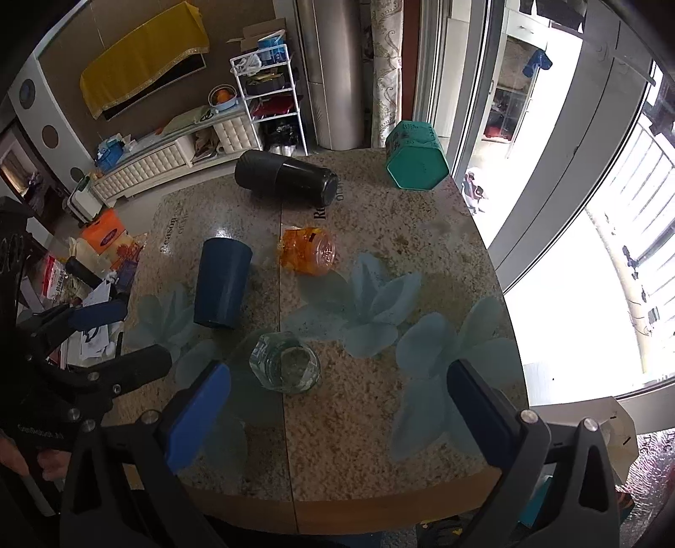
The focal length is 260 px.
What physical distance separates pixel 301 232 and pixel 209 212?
0.260m

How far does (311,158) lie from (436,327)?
41.2 centimetres

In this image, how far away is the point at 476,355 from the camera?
304 mm

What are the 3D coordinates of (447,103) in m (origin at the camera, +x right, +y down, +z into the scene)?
(0.680, -1.167, 1.232)

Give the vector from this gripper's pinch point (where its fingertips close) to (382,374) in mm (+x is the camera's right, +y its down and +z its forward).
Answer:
(51, 72, 178)

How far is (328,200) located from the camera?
1.325 feet

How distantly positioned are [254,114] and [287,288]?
159.0 centimetres

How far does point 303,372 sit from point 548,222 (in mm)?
689

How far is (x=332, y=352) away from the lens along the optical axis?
1.066 ft

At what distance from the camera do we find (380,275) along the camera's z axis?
0.366 m

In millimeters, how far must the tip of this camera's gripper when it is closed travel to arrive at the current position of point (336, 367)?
198

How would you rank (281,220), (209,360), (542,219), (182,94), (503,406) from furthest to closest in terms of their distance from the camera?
(182,94) > (542,219) > (281,220) > (209,360) > (503,406)

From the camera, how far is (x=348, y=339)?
330 mm

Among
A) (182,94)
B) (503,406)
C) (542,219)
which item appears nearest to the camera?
(503,406)

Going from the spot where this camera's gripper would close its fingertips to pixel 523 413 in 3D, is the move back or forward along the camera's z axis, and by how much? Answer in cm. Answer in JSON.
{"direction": "back", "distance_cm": 6.5}

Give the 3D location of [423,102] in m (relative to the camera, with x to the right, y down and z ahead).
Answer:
(0.511, -1.129, 1.226)

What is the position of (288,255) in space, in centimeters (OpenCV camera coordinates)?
(-6.8, -4.2, 33.3)

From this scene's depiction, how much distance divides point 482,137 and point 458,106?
92.6cm

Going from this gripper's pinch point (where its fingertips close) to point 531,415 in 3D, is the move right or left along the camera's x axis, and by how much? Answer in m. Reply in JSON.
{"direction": "right", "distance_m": 0.065}

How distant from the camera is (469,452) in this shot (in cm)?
24.9

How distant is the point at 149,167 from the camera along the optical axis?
153.9 cm

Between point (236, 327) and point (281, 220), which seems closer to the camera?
point (236, 327)

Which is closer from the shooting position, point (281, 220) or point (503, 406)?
point (503, 406)

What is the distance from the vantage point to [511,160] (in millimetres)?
1504

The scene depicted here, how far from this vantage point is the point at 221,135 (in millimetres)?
1484

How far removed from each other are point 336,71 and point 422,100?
0.544 metres

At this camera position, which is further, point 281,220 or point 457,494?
point 281,220
